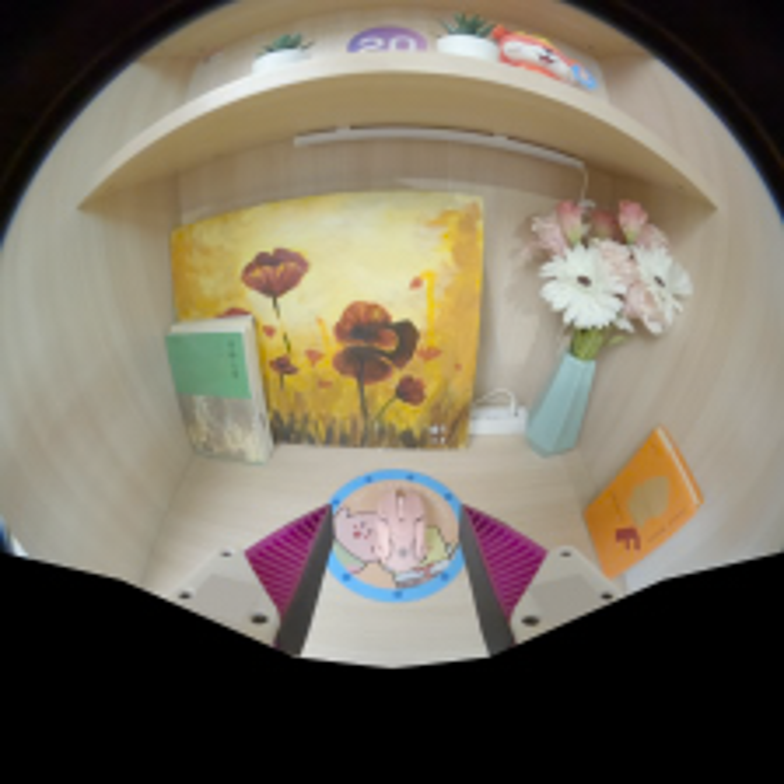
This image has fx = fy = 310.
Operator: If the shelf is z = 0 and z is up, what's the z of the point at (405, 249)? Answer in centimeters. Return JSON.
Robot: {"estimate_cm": 31.8}
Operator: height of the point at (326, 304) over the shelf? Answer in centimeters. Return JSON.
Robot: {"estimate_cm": 24.5}
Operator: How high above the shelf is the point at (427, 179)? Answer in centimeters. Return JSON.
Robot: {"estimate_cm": 41.8}
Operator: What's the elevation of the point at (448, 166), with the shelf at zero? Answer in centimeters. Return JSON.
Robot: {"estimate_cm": 44.0}
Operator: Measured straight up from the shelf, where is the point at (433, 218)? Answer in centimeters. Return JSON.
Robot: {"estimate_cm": 36.1}
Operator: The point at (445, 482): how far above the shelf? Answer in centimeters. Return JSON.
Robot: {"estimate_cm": 0.0}
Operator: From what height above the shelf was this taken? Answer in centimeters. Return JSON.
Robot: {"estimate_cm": 40.4}
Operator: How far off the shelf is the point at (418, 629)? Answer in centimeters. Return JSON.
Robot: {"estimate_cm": 0.0}
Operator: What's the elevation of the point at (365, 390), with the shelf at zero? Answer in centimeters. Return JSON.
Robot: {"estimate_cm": 11.6}
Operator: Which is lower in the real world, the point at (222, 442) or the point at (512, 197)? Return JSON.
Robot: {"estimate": "point at (222, 442)"}
